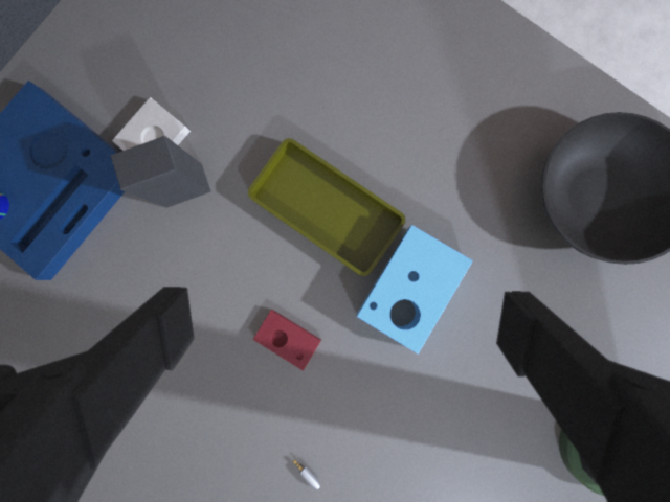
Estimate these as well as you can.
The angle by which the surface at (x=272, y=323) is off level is 0 degrees.
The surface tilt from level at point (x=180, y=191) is 90 degrees.
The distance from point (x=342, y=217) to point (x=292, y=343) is 15.6 cm.
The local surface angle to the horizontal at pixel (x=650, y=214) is 37 degrees.
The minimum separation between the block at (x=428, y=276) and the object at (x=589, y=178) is 9.0 cm.
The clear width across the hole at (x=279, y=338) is 2.0 cm.
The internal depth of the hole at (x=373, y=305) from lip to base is 0.9 cm.
